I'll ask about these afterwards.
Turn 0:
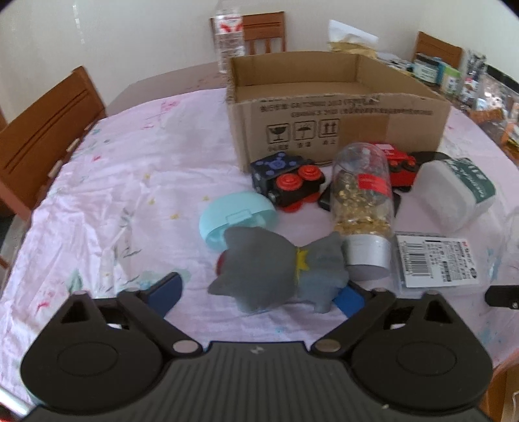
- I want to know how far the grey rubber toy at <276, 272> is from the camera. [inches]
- 4.9 inches
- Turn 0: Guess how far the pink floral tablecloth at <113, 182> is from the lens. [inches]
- 9.7 inches
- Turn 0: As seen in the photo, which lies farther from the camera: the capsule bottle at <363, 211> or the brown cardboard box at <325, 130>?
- the brown cardboard box
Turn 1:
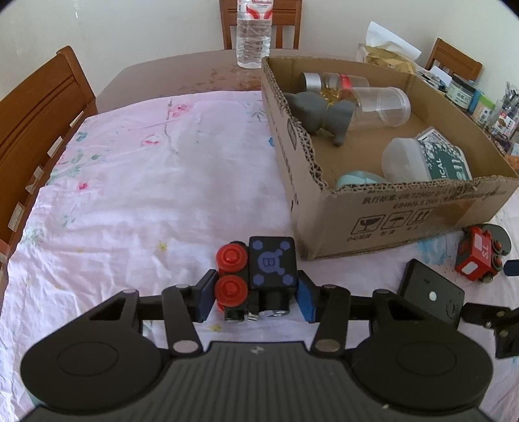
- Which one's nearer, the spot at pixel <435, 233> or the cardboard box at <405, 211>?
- the cardboard box at <405, 211>
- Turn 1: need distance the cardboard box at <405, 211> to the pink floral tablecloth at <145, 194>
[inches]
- 8.2 inches
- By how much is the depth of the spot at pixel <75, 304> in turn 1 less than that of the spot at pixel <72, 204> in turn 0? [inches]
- 3.6 inches
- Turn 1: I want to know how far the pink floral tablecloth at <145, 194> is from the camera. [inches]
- 8.0 inches
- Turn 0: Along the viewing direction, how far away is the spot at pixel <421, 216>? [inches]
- 7.3 inches
